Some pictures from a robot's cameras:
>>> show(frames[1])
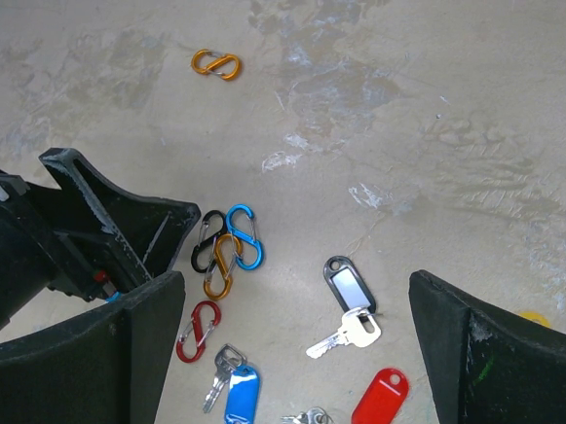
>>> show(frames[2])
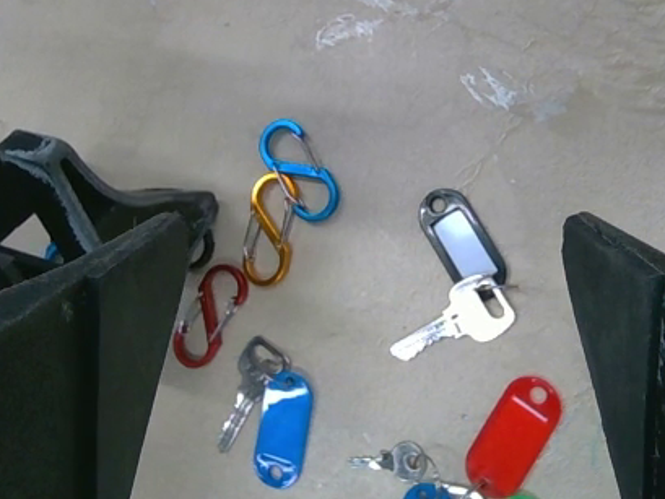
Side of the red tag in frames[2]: right.
